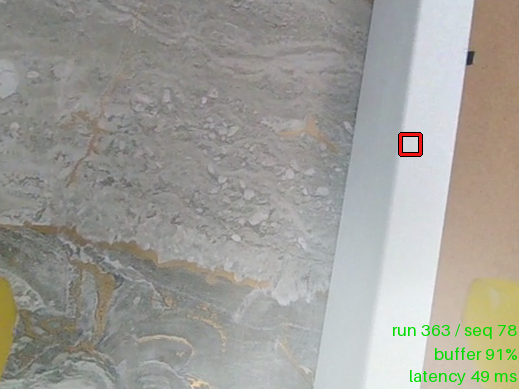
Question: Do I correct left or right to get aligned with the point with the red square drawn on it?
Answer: right

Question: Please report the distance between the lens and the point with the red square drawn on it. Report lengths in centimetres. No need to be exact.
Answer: 13 centimetres

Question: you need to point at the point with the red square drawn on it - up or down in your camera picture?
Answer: up

